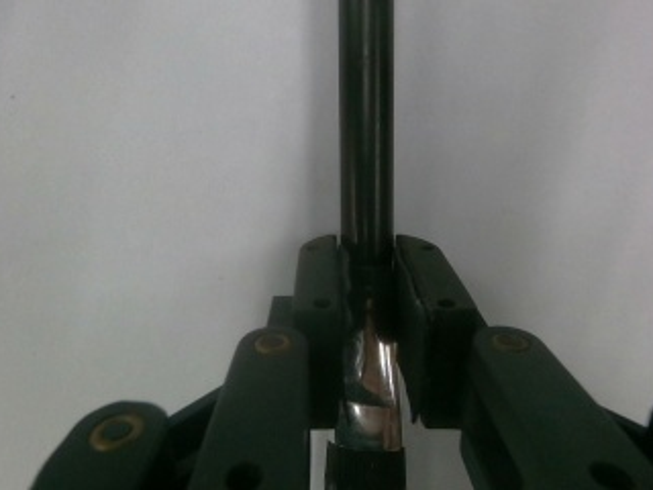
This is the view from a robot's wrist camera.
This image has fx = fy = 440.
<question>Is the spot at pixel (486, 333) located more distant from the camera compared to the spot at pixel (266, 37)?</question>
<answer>No.</answer>
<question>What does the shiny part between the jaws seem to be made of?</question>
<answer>It seems to be made of polished metal.</answer>
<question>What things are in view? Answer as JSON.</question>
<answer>["black gripper", "dark rod with a shiny metallic section", "plain pale surface"]</answer>
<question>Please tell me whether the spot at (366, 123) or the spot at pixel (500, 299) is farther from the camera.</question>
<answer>The spot at pixel (500, 299).</answer>
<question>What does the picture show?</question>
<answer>A black robot gripper holds a slim dark rod with a shiny metallic section against a plain pale grey-white background.</answer>
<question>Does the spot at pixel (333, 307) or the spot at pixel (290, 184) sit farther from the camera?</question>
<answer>The spot at pixel (290, 184).</answer>
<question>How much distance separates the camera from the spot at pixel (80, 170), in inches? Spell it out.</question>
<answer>Four inches.</answer>
